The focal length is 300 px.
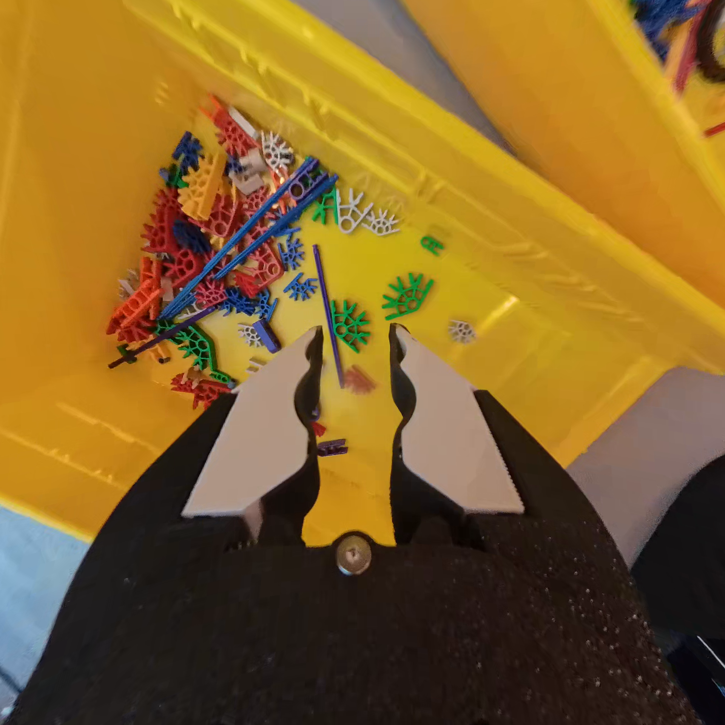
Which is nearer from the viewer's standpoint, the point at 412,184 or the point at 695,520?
the point at 412,184

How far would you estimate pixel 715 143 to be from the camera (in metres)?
0.158

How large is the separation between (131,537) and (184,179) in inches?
7.31

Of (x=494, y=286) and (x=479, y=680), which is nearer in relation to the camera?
(x=479, y=680)

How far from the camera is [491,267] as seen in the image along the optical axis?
164 millimetres

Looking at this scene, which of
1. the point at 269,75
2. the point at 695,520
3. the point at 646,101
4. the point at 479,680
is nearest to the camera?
the point at 479,680

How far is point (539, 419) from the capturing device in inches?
7.40

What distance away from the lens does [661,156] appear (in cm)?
9.0

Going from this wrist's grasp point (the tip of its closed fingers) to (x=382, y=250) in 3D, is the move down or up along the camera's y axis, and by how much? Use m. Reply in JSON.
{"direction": "up", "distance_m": 0.054}

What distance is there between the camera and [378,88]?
0.081 metres

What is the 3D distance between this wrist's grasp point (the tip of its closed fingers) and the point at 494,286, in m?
0.095

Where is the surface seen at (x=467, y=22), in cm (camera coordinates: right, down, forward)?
(4.0, -13.0, 11.6)

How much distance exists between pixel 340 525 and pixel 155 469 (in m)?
0.170

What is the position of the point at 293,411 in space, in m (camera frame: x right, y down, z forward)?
(-0.020, 0.014, 0.087)

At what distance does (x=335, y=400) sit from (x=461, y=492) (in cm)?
15.9

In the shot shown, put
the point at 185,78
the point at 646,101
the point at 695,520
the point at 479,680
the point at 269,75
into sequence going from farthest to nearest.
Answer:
the point at 695,520, the point at 185,78, the point at 269,75, the point at 646,101, the point at 479,680

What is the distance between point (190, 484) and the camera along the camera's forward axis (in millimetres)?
67

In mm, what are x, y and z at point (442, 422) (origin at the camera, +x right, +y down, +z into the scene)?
(22, 17, 84)

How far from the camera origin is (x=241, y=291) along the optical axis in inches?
7.48

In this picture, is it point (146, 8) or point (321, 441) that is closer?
point (146, 8)

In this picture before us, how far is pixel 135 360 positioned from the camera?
21.4 cm

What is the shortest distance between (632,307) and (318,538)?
203mm

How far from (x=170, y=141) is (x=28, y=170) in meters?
0.070

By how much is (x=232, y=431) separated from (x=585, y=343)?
0.199 meters

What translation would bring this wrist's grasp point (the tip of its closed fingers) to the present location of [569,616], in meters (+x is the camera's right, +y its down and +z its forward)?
(0.031, 0.052, -0.107)

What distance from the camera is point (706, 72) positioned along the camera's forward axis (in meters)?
0.146

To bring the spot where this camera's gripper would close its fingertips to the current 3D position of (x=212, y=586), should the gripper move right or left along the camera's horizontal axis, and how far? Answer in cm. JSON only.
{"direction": "left", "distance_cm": 2.4}
